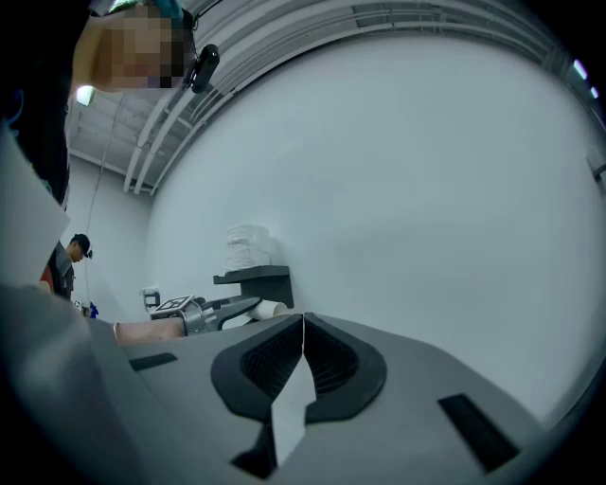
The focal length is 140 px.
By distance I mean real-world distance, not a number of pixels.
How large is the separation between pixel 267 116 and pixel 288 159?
1.172 feet

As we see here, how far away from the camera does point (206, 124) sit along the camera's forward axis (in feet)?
3.107

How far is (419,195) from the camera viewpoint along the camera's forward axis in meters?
0.234

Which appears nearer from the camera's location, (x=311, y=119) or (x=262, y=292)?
(x=262, y=292)

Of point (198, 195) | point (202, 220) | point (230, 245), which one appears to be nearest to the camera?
point (230, 245)

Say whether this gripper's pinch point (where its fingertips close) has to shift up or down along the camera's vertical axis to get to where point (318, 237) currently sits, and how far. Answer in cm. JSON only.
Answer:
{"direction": "up", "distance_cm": 6.2}

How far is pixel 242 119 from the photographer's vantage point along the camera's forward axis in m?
0.629

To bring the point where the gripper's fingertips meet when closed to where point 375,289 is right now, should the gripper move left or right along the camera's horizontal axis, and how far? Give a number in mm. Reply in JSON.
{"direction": "right", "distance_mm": 141}

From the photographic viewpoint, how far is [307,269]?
0.311 m

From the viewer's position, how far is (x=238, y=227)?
291mm

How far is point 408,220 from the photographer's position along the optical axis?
23.9 centimetres

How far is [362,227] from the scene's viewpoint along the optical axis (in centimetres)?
27.6

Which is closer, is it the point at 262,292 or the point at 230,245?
the point at 230,245

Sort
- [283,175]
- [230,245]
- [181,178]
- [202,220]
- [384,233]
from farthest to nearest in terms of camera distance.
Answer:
[181,178] → [202,220] → [283,175] → [230,245] → [384,233]

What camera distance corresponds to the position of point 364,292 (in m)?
0.253

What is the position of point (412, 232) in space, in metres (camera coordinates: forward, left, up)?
(0.232, -0.205, 0.017)

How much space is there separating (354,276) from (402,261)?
3.75 inches

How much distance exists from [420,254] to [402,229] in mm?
57

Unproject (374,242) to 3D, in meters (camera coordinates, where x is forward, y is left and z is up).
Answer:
(0.261, -0.137, -0.001)

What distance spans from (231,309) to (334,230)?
0.255 metres

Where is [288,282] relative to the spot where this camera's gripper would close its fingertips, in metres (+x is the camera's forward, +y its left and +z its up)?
(0.216, 0.029, -0.043)

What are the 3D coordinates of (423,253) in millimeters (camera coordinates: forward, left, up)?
(218, -220, -22)

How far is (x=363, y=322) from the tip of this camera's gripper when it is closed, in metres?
0.208

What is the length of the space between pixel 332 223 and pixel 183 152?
1.856m

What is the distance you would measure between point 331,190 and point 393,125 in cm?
25.3

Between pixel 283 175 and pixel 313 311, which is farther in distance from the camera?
pixel 283 175

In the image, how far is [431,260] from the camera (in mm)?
209
